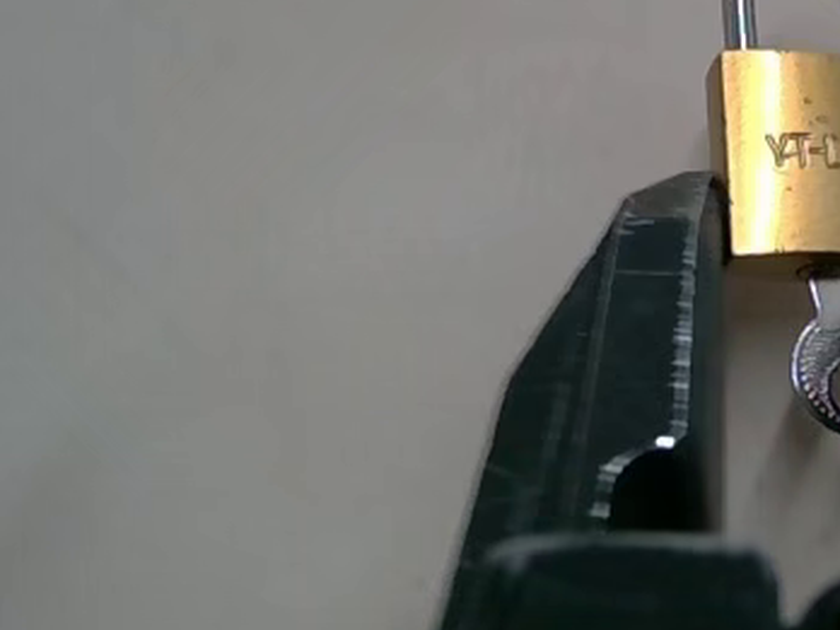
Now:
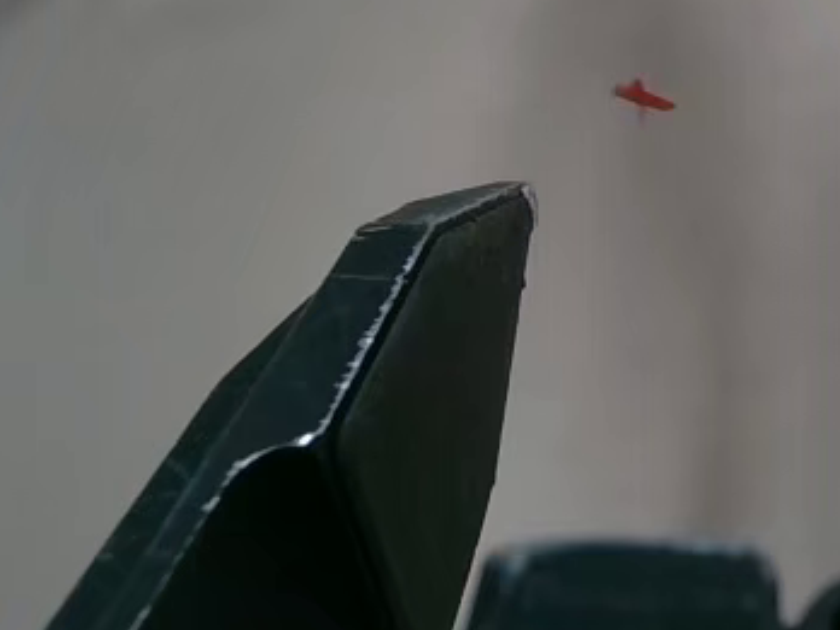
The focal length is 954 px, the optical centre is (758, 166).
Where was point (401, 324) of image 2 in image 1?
on the gripper
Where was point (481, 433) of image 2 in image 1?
on the gripper
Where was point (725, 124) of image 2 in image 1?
out of view
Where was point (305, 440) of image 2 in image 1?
on the gripper
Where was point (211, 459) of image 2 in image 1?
on the gripper
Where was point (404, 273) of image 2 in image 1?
on the gripper
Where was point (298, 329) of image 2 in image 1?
on the gripper
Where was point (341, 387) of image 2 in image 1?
on the gripper
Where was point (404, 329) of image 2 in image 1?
on the gripper
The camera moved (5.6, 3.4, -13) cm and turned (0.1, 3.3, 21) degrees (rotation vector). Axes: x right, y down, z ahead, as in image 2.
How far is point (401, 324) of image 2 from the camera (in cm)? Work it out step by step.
Match in image 1: it moves with the camera, so can't triangulate
Depth by eye ≈ 6.7 cm
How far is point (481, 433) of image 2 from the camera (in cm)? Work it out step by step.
Match in image 1: it moves with the camera, so can't triangulate
Depth by eye ≈ 8.3 cm
